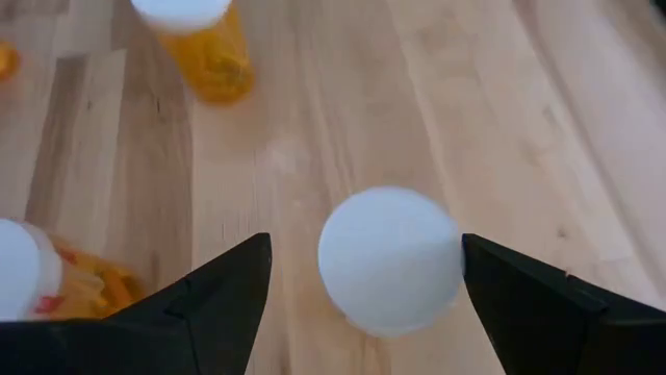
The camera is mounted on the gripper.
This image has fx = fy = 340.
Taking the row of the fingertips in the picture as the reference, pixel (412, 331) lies below it.
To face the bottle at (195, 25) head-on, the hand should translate 7.4 cm left and 7.1 cm up.
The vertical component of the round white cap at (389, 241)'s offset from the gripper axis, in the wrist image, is 0.4 cm up.
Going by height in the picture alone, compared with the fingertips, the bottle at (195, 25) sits higher.
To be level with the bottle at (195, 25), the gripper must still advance 6.7 cm.
